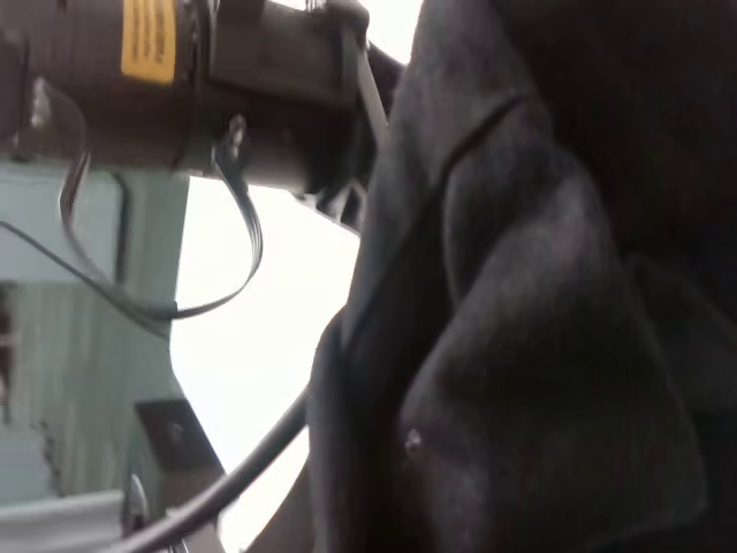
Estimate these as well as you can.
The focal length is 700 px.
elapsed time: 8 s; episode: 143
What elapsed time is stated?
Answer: 8 seconds
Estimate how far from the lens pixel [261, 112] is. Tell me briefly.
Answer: 8.8 inches or so.
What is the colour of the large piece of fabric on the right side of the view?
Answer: The fabric is dark grey to black.
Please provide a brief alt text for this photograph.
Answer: Dark fabric fills the right side of a blurry view, with black equipment and loose cables on the left.
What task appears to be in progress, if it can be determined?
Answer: Unclear; possibly handling dark fabric
